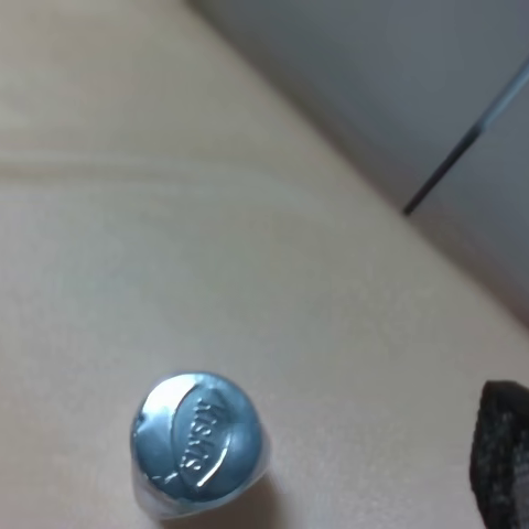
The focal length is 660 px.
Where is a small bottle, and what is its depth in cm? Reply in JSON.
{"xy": [201, 449], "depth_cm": 15.8}
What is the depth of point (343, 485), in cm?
23.8
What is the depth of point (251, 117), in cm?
30.0
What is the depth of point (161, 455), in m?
0.16
